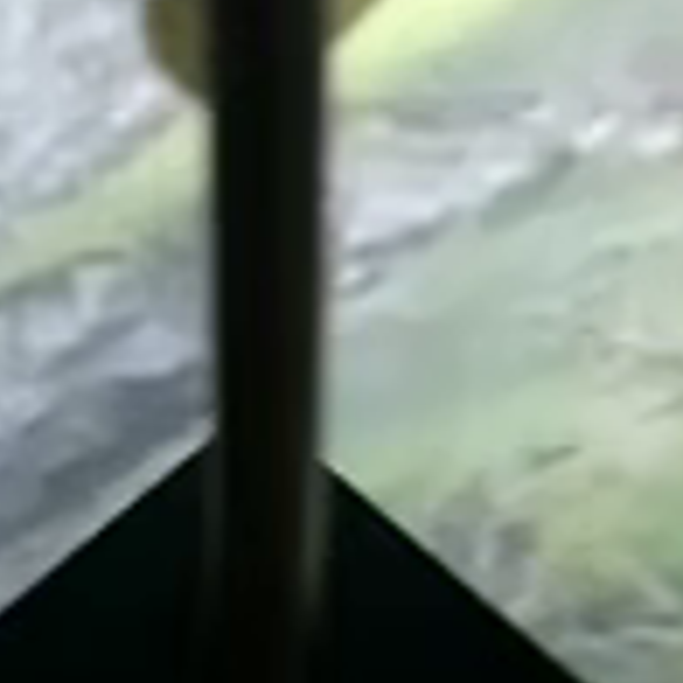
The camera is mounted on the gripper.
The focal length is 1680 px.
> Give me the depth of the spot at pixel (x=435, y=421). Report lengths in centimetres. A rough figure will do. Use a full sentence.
In camera coordinates, the spot at pixel (x=435, y=421) has a depth of 20 cm.
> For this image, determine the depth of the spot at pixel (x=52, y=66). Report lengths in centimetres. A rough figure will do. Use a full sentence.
From where the picture was taken, the spot at pixel (x=52, y=66) is about 19 cm away.
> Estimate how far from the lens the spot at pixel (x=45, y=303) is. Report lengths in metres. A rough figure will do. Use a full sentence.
The distance between the lens and the spot at pixel (x=45, y=303) is 0.20 m.
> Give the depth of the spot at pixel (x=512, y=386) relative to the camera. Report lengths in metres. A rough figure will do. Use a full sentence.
The camera is separated from the spot at pixel (x=512, y=386) by 0.20 m.
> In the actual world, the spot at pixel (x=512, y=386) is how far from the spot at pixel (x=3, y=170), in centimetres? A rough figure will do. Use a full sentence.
The actual distance between the spot at pixel (x=512, y=386) and the spot at pixel (x=3, y=170) is close to 6 cm.
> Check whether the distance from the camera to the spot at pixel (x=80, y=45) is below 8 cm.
No
